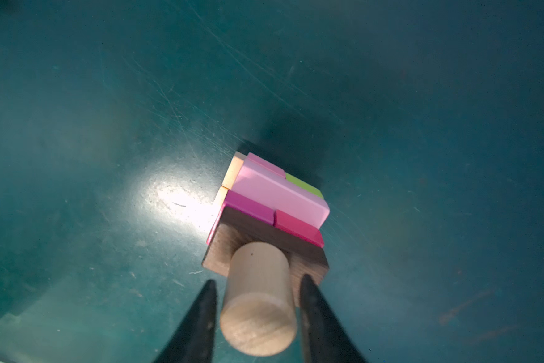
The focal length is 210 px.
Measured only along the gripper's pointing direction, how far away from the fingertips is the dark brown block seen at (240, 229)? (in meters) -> 0.017 m ahead.
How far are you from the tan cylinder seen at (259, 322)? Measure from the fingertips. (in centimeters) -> Looks like 1.6 cm.
